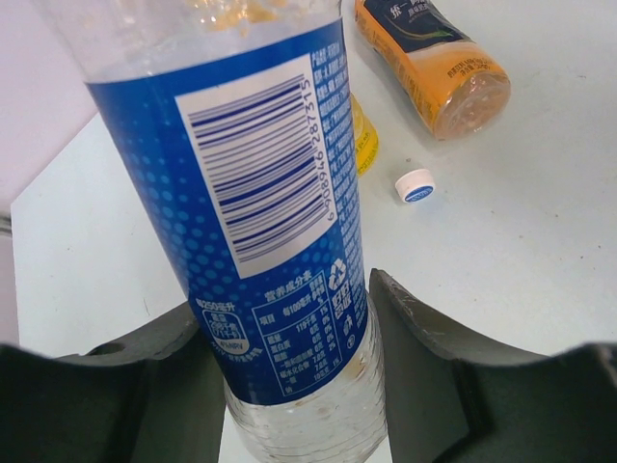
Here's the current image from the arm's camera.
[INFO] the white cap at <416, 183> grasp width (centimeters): 2.9
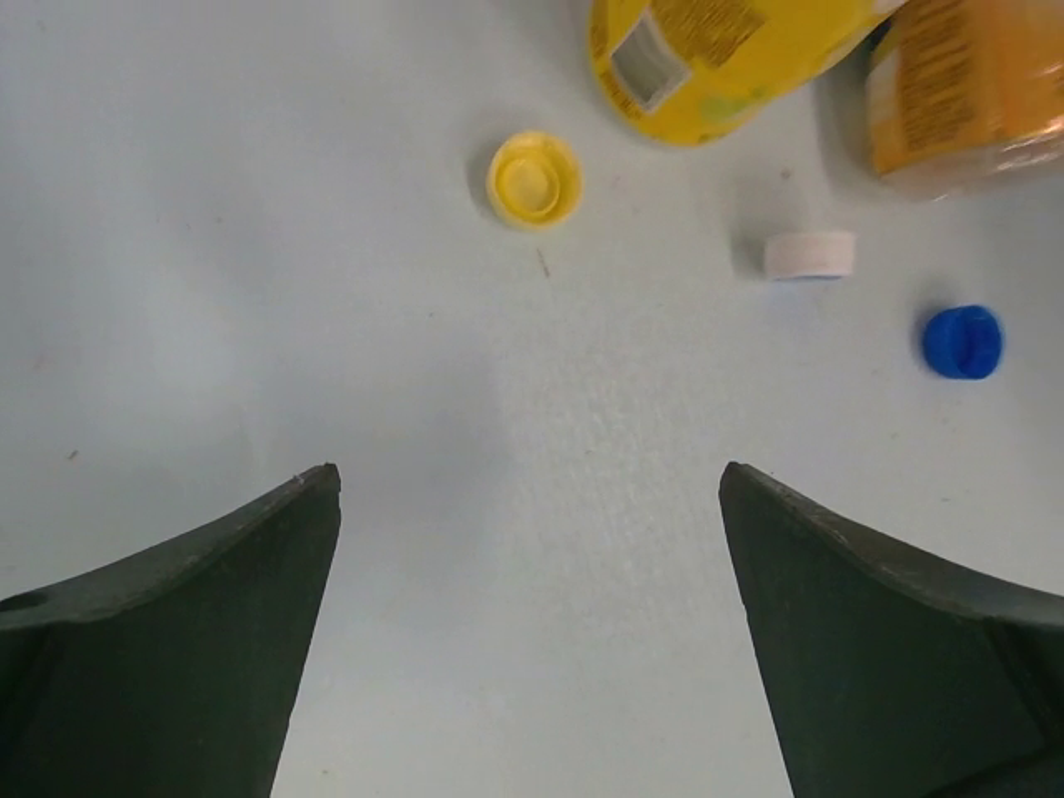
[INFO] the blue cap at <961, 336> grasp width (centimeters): 3.3
